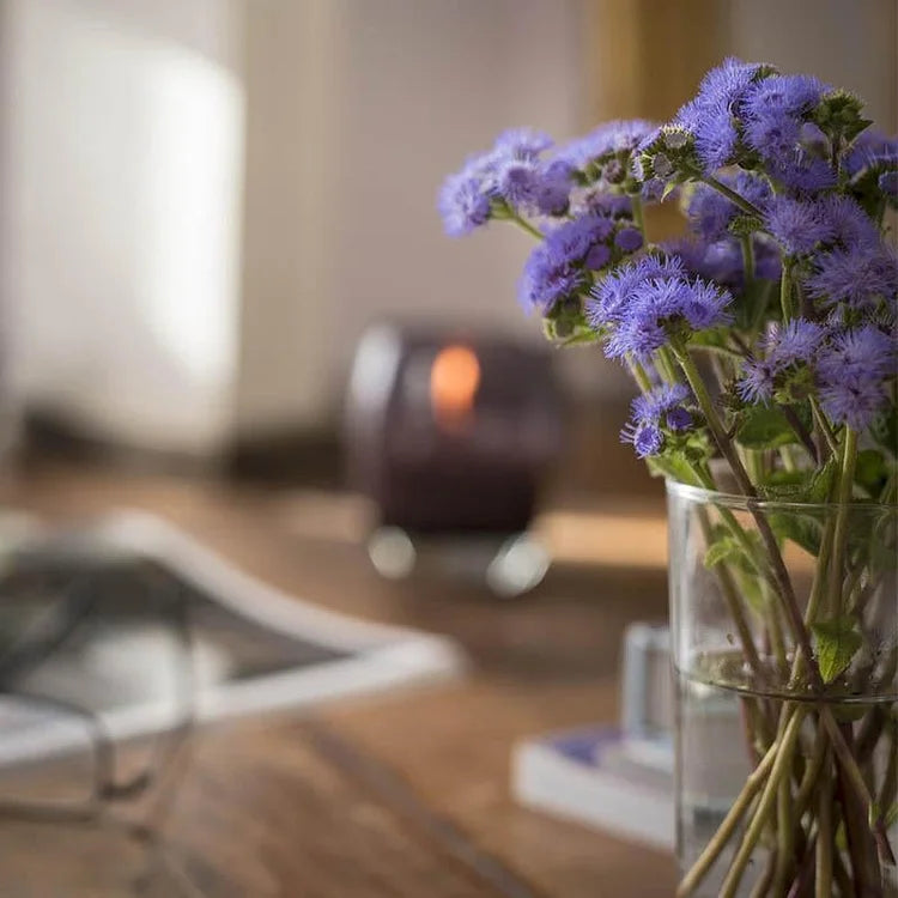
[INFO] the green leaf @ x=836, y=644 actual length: 25 millimetres
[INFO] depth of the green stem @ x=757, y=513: 842 millimetres
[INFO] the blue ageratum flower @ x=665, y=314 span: 44 millimetres
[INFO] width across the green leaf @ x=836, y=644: 16 millimetres
